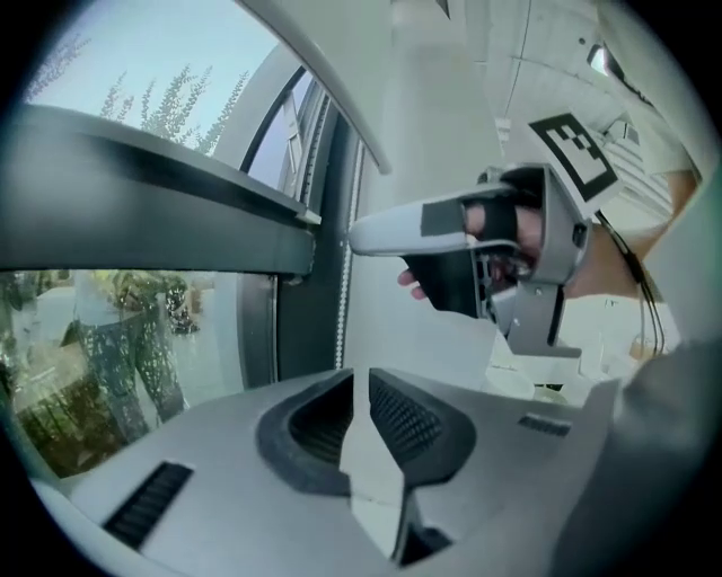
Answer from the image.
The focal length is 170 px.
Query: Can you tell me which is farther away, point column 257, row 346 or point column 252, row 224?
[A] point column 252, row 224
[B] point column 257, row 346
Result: B
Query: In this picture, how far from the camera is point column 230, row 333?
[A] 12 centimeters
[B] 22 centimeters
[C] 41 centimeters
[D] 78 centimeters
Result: C
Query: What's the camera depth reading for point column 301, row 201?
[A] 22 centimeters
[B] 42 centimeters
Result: A
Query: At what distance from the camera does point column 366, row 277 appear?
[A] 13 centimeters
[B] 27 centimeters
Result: B
